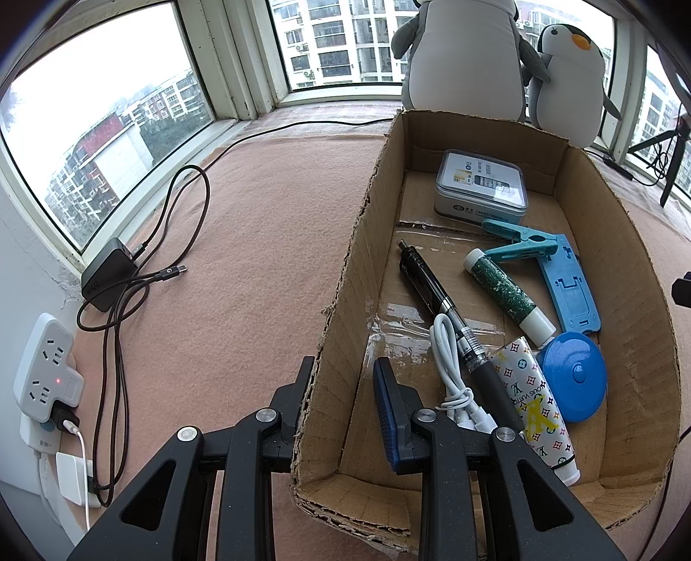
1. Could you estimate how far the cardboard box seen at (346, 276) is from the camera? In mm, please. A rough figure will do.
95
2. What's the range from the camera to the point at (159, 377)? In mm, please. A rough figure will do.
149
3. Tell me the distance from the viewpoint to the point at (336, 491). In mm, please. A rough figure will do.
72
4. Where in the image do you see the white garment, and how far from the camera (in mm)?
White garment not found.
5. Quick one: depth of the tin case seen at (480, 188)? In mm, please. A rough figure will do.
161
